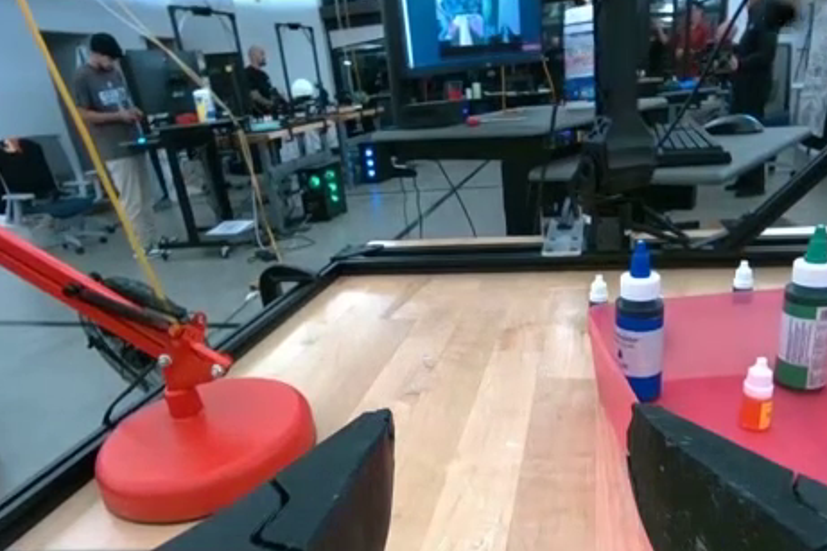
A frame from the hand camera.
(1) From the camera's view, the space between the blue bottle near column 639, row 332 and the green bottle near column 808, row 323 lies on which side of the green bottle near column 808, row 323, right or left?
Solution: left
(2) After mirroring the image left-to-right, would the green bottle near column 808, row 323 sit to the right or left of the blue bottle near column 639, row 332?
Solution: left
